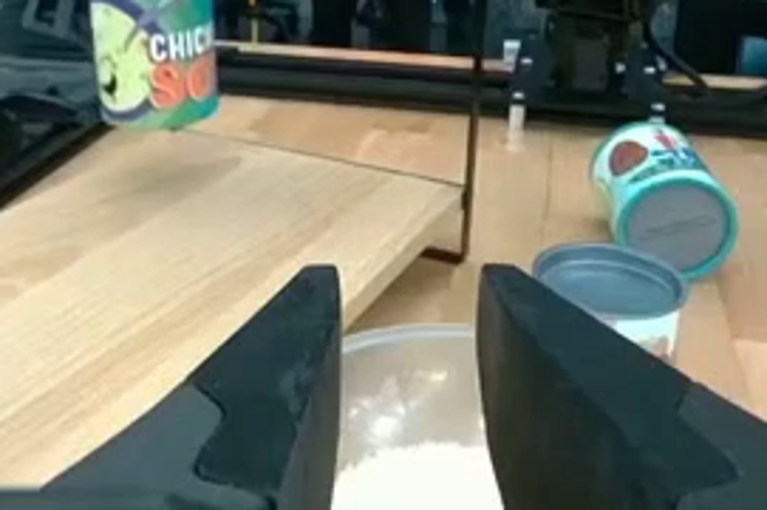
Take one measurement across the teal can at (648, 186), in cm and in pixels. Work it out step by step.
Real span ≈ 9.7 cm
Endpoints: (611, 134), (711, 271)
Span in pixels = √((711 - 611)² + (271 - 134)²) = 170 px
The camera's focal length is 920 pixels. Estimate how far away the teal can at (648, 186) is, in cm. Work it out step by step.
Depth = focal length · real span / span in pixels = 920 · 9.7 / 170 = 52.5 cm
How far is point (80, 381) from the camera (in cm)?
33.3
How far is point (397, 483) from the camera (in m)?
0.330
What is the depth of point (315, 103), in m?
0.787
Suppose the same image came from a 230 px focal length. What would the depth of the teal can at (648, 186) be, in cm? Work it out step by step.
Depth = focal length · real span / span in pixels = 230 · 9.7 / 170 = 13.1 cm
